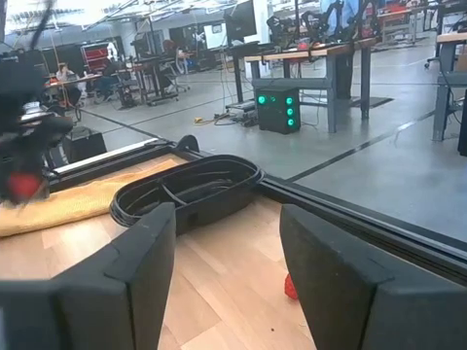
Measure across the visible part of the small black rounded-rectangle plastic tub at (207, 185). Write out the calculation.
Actual span ≈ 22.7 cm
Edges: (117, 222), (261, 170)
Span in pixels = sqrt((261 - 117)^2 + (222 - 170)^2) = 153 px
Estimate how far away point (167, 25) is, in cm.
462.1
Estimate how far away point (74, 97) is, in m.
4.59
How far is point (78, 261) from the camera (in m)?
0.43
